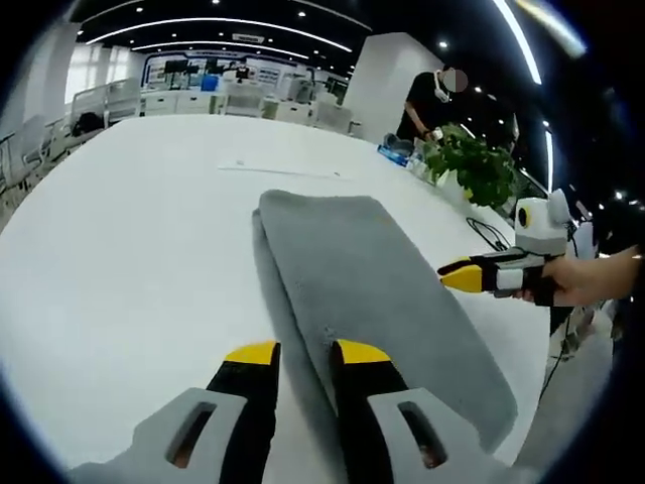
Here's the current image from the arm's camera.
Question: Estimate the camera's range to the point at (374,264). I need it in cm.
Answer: The camera is 19.9 cm from the point at (374,264).

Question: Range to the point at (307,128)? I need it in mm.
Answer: 843 mm.

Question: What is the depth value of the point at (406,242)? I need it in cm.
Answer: Its depth is about 25.3 cm.

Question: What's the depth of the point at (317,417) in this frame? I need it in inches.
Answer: Close to 4.0 in.

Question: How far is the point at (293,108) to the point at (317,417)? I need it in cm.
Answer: It comes to 278.8 cm.

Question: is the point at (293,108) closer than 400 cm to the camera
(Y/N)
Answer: Y.

